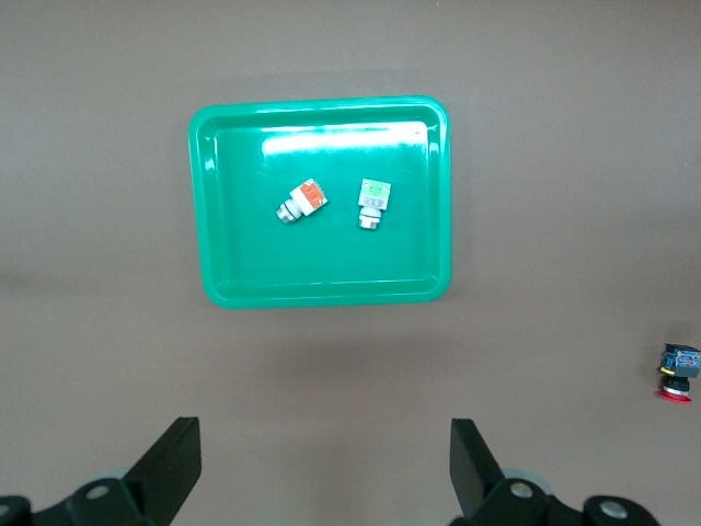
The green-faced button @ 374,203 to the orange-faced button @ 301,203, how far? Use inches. 3.6 in.
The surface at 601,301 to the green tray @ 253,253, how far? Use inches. 19.2 in.
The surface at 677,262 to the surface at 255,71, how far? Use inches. 24.5 in.
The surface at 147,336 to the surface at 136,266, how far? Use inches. 4.0 in.
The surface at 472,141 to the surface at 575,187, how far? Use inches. 6.0 in.
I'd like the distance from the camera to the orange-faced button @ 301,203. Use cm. 54.3 cm.
